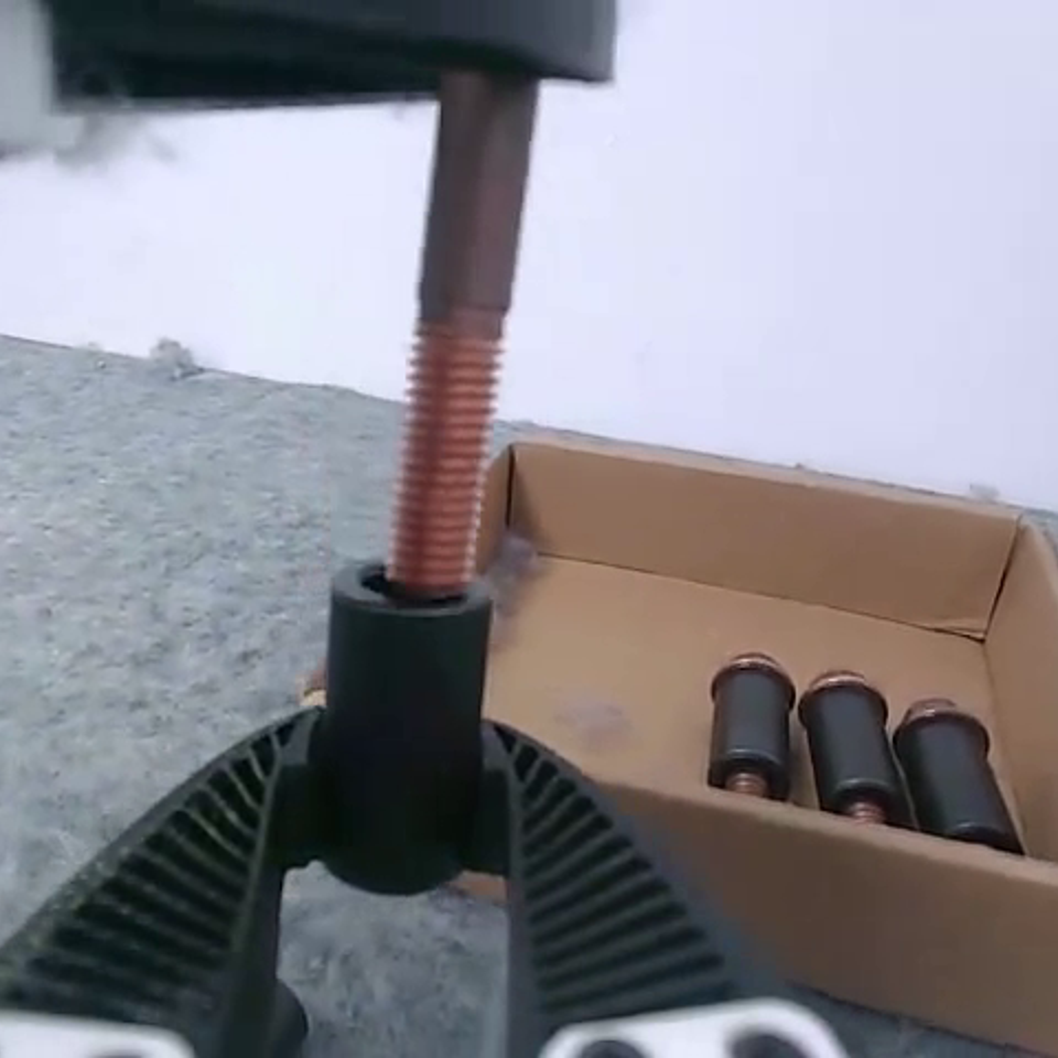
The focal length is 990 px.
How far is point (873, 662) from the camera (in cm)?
30.2
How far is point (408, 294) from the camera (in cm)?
47.0
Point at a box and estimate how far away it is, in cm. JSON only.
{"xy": [770, 532], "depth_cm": 32.5}
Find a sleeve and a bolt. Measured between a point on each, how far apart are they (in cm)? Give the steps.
Sleeve: at (402, 682), depth ≈ 10.8 cm
Bolt: at (446, 441), depth ≈ 10.8 cm
Difference in the image plane ≈ 2.7 cm
Depth difference = 10.8 - 10.8 = 0.0 cm
Total distance = sqrt(difference in the image plane^2 + depth difference^2) = sqrt(2.7^2 + 0.0^2) = 2.7 cm
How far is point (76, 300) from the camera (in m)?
0.543
